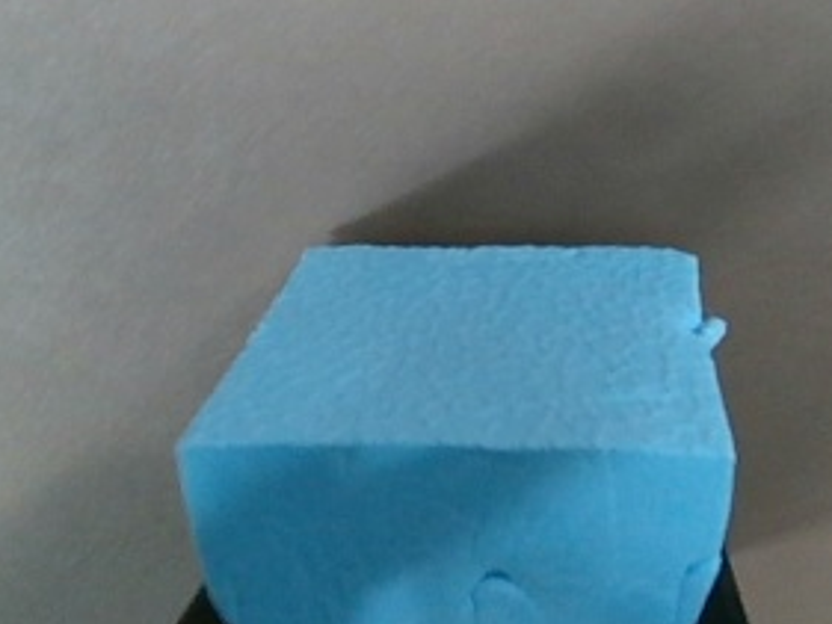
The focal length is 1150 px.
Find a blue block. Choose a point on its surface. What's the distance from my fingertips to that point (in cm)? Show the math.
Where the fingertips would meet: pixel (476, 578), depth ≈ 16.4 cm
Blue block: pixel (457, 468), depth ≈ 11.6 cm
Ahead = object depth - fingertip depth = 11.6 - 16.4 = -4.8 cm
Right of the fingertips ≈ 0.1 cm
Down from the fingertips ≈ -2.8 cm
Total distance = sqrt(ahead^2 + right^2 + down^2) = sqrt((-4.8)^2 + 0.1^2 + (-2.8)^2) = 5.6 cm
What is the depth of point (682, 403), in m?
0.124
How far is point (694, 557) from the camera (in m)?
0.119
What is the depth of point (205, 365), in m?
0.188
